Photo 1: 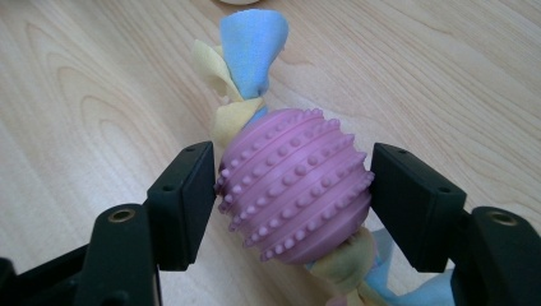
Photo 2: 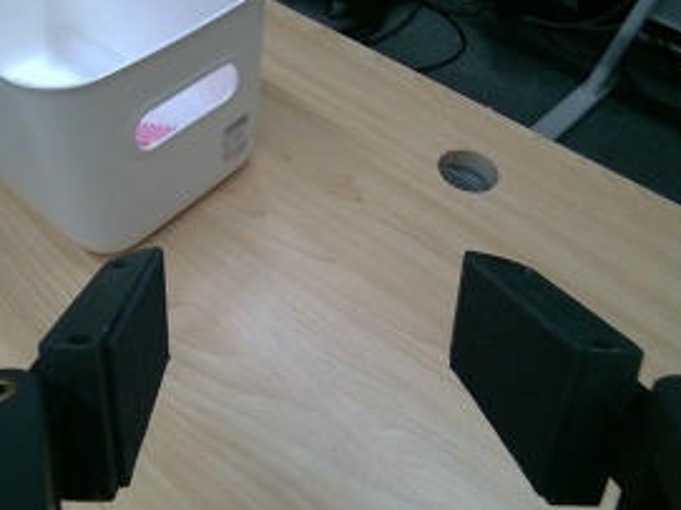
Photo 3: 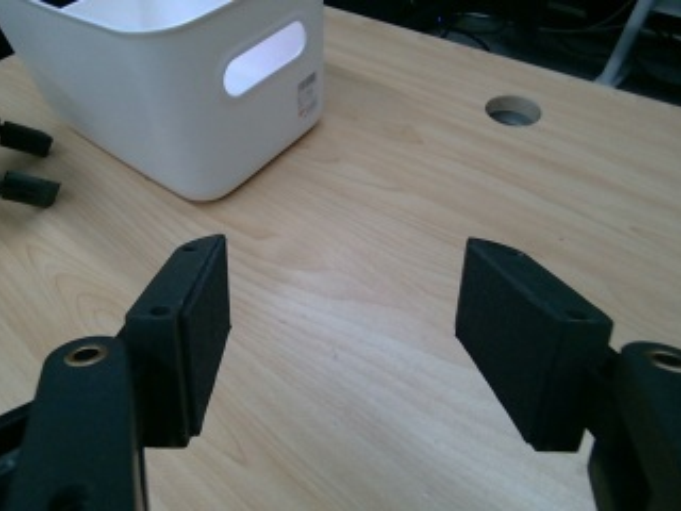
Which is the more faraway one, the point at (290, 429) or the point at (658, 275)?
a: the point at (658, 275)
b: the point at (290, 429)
a: the point at (658, 275)
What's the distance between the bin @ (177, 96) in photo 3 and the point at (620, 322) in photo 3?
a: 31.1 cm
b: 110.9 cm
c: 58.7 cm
a: 31.1 cm
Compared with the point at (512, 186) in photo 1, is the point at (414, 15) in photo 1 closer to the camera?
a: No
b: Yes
a: No
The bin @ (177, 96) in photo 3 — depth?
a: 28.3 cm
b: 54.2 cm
a: 28.3 cm
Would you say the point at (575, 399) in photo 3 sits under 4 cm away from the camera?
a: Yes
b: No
b: No
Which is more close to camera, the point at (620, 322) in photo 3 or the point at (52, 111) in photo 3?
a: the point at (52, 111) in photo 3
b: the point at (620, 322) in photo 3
b: the point at (620, 322) in photo 3
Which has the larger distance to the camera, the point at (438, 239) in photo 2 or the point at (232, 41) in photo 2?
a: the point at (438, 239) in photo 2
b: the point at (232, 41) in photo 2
a: the point at (438, 239) in photo 2
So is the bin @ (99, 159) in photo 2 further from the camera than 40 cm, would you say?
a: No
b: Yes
a: No
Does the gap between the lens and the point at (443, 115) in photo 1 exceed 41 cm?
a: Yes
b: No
b: No
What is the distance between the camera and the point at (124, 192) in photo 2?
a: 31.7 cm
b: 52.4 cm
a: 31.7 cm
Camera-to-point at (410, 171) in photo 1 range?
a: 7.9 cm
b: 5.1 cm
a: 7.9 cm
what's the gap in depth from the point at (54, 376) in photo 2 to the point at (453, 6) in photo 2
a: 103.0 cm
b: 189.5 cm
b: 189.5 cm
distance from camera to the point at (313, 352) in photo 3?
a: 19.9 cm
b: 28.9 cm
b: 28.9 cm
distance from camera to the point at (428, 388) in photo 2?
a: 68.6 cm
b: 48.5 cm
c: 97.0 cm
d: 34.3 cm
d: 34.3 cm
